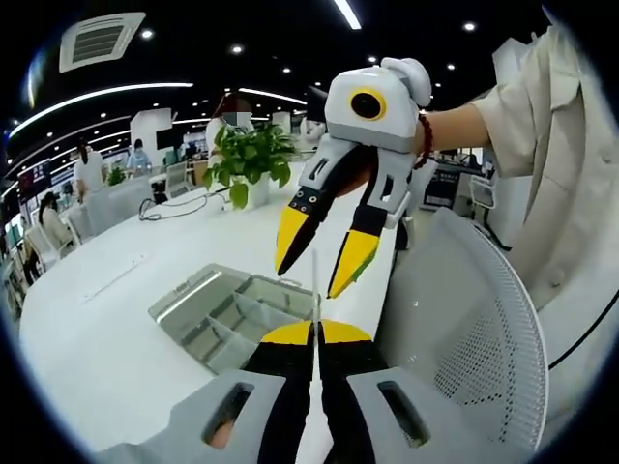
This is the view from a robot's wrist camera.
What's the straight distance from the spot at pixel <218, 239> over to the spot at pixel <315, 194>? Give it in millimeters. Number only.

449

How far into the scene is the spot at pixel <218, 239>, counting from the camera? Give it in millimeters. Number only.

515

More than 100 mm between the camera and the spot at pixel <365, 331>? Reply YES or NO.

YES

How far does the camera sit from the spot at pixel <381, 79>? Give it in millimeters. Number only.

108

